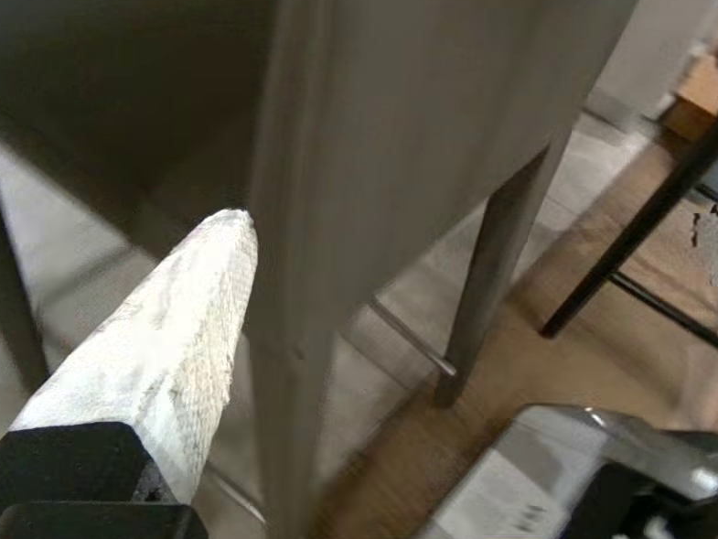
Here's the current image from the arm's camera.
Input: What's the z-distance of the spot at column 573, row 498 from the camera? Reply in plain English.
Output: That's 70.1 centimetres.
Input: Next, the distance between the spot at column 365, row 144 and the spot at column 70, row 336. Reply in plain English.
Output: 82.5 centimetres or so.
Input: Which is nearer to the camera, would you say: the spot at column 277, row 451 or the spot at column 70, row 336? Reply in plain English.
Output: The spot at column 277, row 451, it seems.
